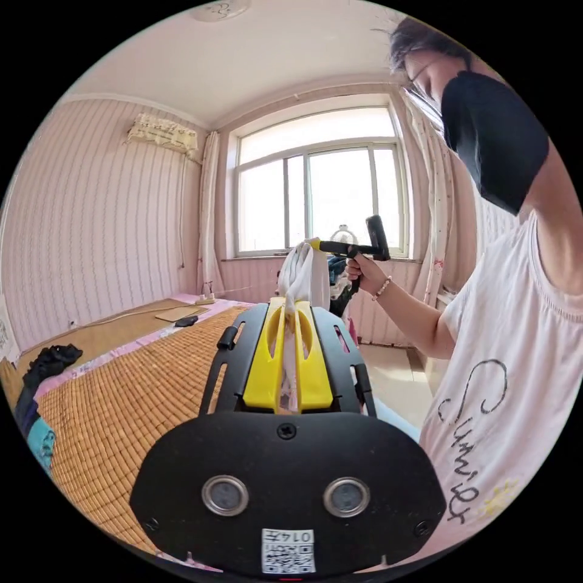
Prompt: Guess how far pixel <400, 169> is from the lens. A rough figure will do. Tell me briefly.
Response: About 1.3 m.

Prompt: Guess how far pixel <294, 215> is from the lens. A rough figure will do. Tell me briefly.
Response: About 2.0 m.

Prompt: Guess how far pixel <231, 282> is from the lens. A rough figure will do. Tell me briefly.
Response: About 2.4 m.

Prompt: Guess how far pixel <235, 269> is from the lens. A rough figure will do. Tell me briefly.
Response: About 2.3 m.

Prompt: Guess how far pixel <225, 248> is from the lens. A rough figure will do. Tell me briefly.
Response: About 2.3 m.

